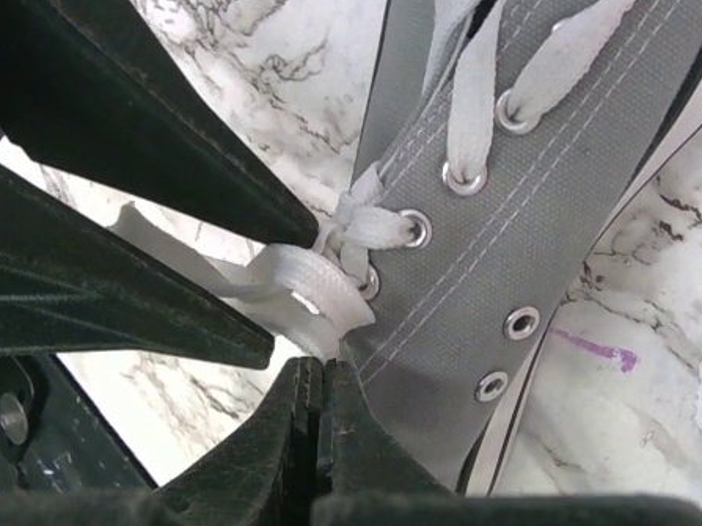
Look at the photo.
Input: Depth estimate for pixel (129, 63), please.
Output: Somewhere near 12 centimeters.
Input: From where this photo was taken, how far away is pixel (569, 426)?
Output: It's about 19 centimeters away.
Input: How long would a straight line from pixel (129, 63) to pixel (95, 2) be?
Output: Straight line: 1 centimeter.
Input: Which one is closer up, pixel (95, 2) or pixel (324, 322)?
Output: That's pixel (95, 2).
